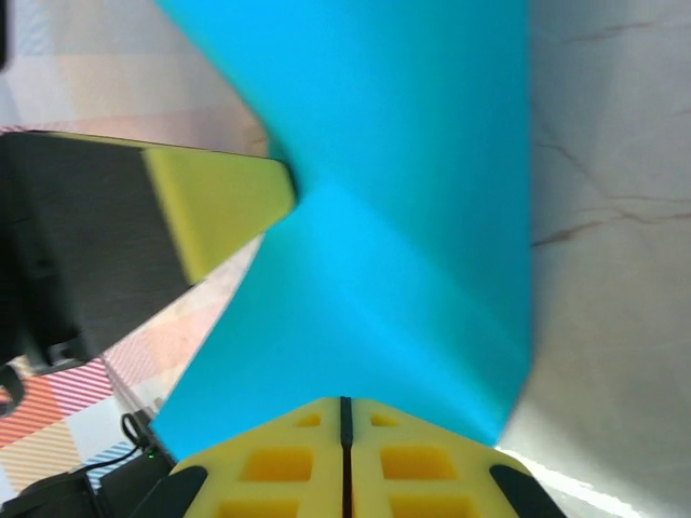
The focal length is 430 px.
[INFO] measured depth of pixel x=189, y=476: 2.4 inches.
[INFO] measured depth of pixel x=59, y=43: 11.2 inches.
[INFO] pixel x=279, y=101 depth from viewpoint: 4.8 inches.
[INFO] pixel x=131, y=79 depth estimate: 8.1 inches.
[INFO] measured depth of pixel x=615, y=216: 2.6 inches.
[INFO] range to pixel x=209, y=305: 8.6 inches.
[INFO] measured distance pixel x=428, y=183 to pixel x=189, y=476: 2.7 inches.
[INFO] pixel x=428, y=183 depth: 3.6 inches.
